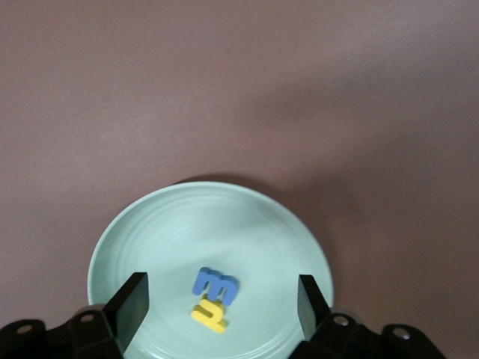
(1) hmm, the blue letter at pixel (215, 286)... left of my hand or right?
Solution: left
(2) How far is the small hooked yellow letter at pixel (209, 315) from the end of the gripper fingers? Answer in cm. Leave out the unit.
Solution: 10.8
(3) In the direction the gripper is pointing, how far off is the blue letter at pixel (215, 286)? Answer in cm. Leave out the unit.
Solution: 8.2
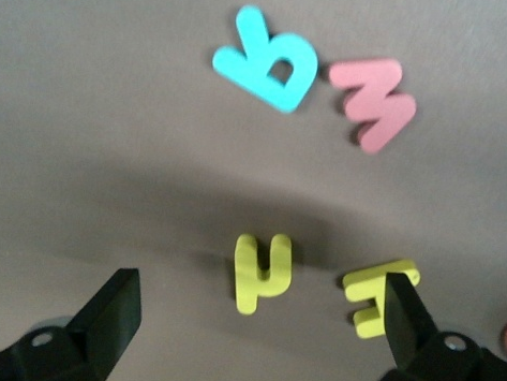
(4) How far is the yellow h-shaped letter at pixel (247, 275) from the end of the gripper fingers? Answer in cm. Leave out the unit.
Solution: 1.1
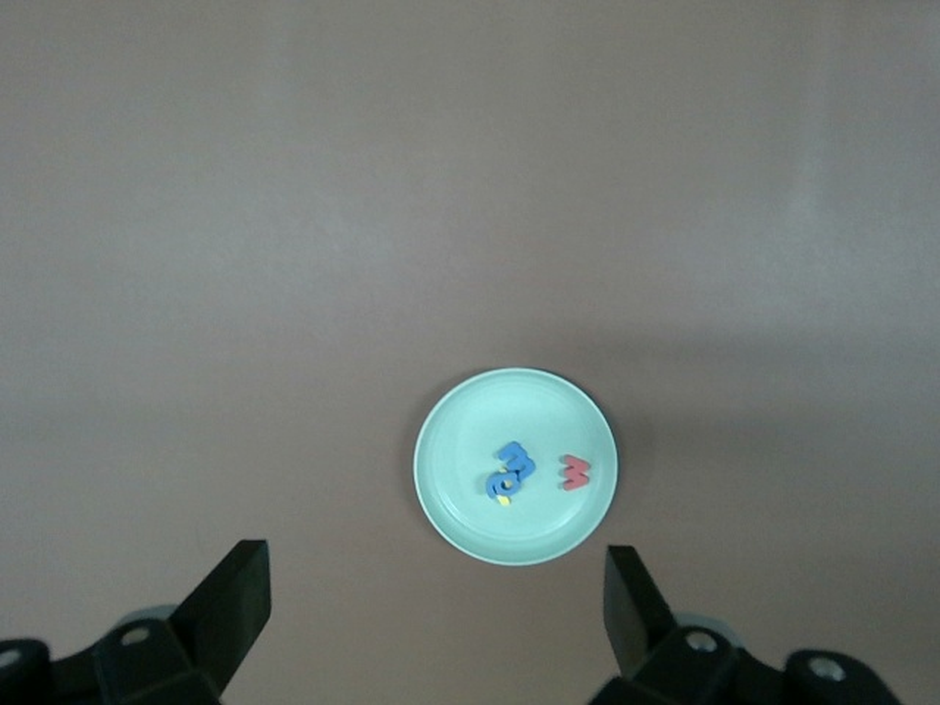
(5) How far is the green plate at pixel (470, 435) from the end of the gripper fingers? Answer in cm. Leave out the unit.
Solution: 41.4
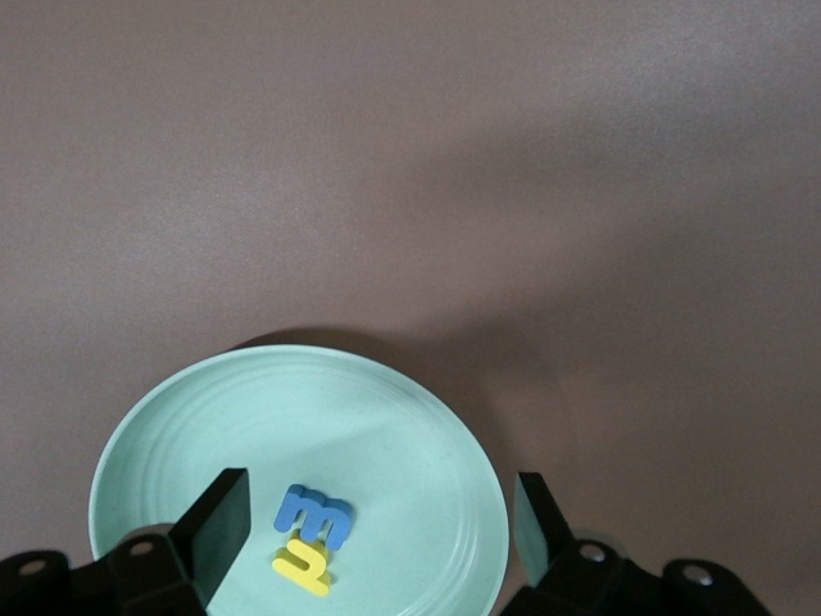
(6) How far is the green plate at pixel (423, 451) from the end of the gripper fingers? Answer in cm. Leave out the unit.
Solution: 8.5
